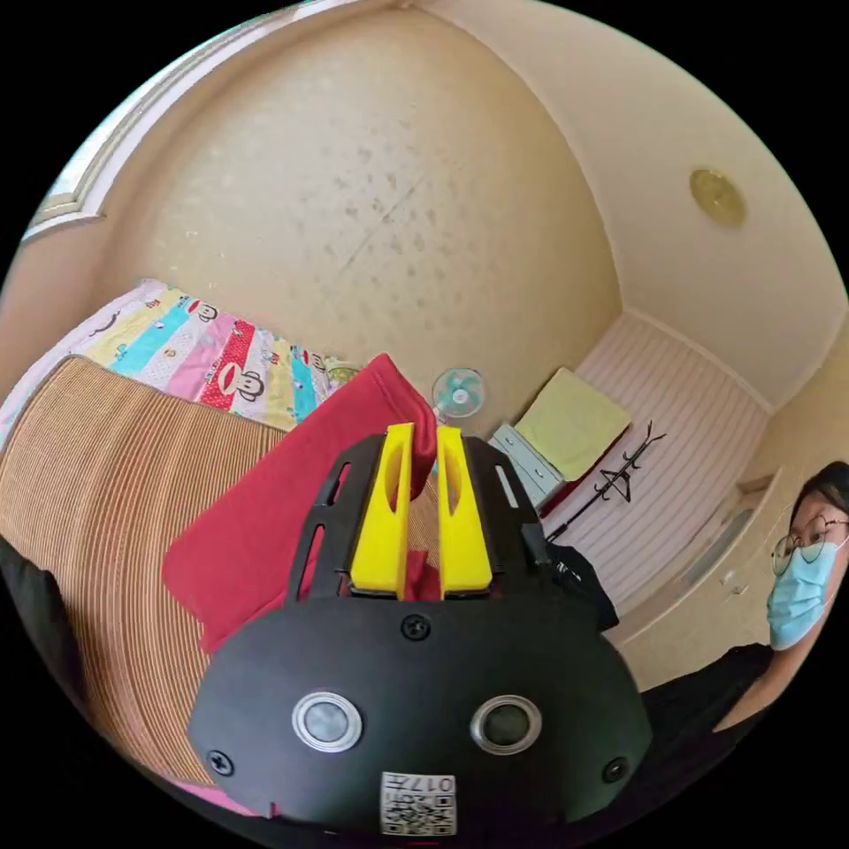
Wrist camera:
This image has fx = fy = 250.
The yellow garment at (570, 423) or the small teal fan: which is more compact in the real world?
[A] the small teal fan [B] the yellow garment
A
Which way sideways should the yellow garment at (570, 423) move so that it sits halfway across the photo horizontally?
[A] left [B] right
A
